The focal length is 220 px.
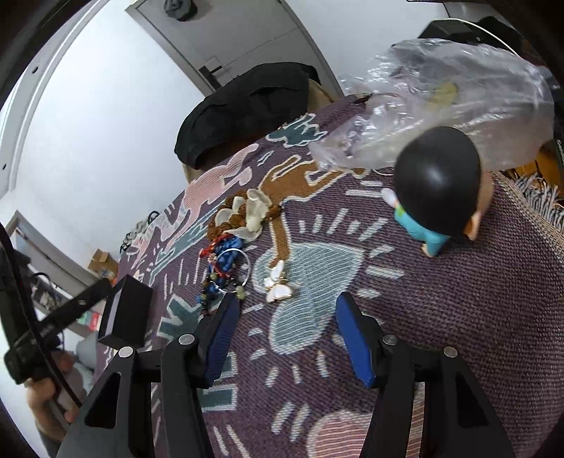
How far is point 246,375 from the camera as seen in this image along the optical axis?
0.16 metres

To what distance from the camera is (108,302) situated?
1.031 ft

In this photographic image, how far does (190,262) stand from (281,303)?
0.19 m

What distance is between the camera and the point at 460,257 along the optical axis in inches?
4.75

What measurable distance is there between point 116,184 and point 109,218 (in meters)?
0.45

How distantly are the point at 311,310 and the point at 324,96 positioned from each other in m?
0.59

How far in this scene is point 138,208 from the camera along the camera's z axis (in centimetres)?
170.4

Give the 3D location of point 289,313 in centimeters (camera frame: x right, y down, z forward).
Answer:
(0.3, 5.9, 17.7)

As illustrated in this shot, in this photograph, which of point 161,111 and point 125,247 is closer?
point 161,111

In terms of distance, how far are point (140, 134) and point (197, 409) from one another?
6.191 ft

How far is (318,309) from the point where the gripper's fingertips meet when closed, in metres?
0.05

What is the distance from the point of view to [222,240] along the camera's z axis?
0.857 feet

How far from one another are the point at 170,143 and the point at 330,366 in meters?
1.80

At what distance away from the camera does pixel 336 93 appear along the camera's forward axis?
4.558 feet

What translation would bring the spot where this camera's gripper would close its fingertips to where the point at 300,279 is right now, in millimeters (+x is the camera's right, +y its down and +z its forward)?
(12, -4, 62)

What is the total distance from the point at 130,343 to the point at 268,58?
1695 mm

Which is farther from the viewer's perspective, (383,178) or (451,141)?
(383,178)

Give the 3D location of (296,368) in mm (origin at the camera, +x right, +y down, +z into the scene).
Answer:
(9, 94, 143)

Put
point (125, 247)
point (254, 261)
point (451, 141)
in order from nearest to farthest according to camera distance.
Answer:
point (451, 141) → point (254, 261) → point (125, 247)

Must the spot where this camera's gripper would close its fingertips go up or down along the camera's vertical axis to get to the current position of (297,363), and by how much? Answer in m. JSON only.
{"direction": "down", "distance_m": 0.054}

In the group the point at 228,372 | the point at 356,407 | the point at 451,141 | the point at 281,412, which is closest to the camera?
the point at 451,141

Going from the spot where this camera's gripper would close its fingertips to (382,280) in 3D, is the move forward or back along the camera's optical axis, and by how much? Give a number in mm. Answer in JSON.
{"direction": "forward", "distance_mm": 20}

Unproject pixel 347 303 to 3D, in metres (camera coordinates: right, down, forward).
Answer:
(0.030, 0.029, 0.099)

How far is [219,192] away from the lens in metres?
0.41

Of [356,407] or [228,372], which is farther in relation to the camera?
[228,372]

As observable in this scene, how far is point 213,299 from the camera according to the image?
0.772 ft

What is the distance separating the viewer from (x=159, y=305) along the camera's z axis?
0.982 ft
